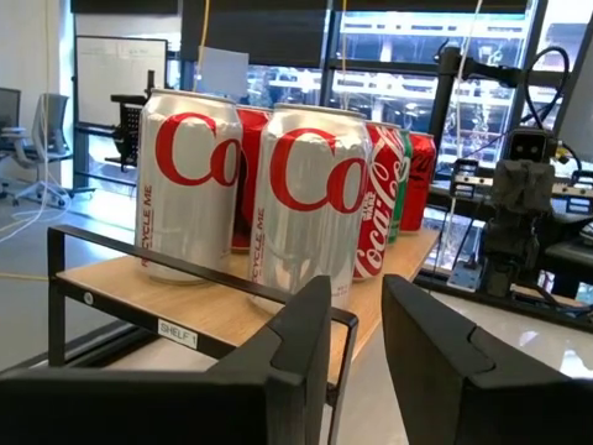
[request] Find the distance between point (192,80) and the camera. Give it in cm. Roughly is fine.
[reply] 408 cm
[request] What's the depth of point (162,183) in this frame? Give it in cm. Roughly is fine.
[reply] 24 cm
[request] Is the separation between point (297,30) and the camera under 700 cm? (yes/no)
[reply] Yes
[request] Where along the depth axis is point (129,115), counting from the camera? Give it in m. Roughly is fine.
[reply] 2.54 m
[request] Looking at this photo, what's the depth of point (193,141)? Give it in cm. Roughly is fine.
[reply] 24 cm
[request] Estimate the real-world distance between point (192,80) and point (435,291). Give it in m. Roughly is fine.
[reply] 3.92 m
